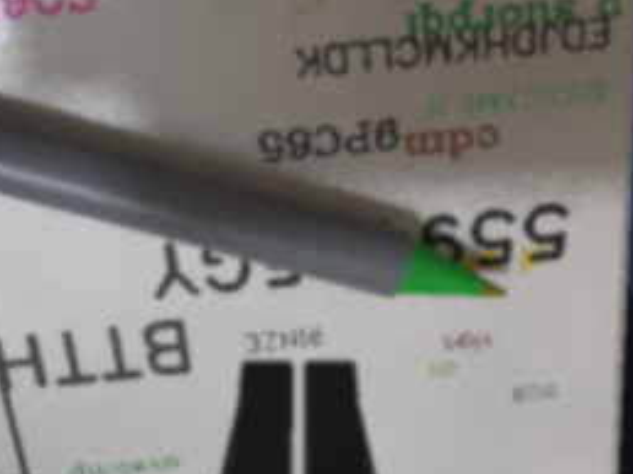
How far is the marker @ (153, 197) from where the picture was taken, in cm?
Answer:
About 15.0cm.
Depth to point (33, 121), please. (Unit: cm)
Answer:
About 15.5cm.
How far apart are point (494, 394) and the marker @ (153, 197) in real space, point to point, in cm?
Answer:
The distance is about 7.9cm.
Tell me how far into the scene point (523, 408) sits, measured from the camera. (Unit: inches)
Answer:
Around 7.4in.
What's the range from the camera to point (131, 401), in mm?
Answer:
182mm or so.
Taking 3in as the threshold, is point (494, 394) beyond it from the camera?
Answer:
Yes
